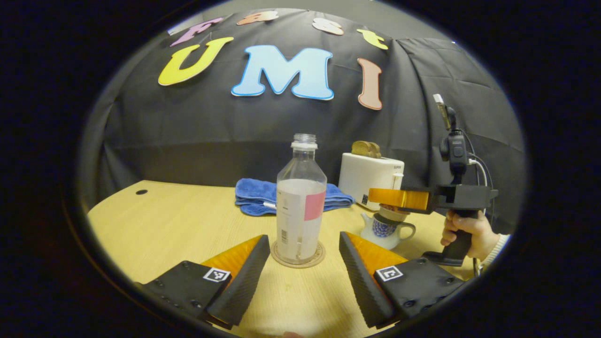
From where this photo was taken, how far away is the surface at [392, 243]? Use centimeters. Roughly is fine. ~21cm
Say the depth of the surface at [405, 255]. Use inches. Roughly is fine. ~8in
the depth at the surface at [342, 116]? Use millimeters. ~551mm
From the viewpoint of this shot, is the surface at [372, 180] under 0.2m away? no
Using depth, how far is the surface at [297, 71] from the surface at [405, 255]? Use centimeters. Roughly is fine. ~74cm
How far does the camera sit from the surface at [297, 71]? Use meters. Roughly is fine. ~0.47m
